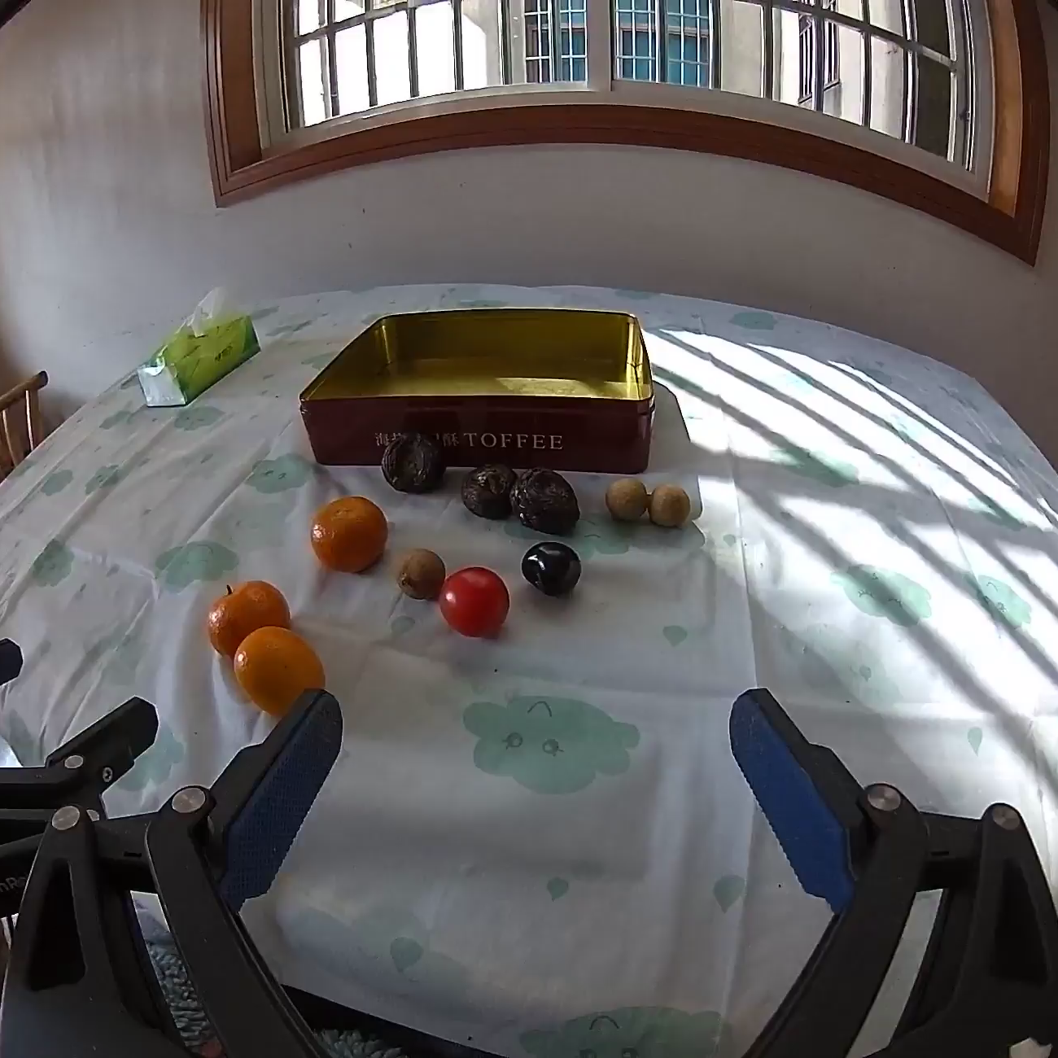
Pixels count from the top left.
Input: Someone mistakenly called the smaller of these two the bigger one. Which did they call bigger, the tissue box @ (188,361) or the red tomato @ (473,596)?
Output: The red tomato
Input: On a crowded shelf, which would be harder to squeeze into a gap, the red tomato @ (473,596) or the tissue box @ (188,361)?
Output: The tissue box
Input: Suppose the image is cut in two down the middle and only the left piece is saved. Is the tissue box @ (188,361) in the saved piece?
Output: Yes
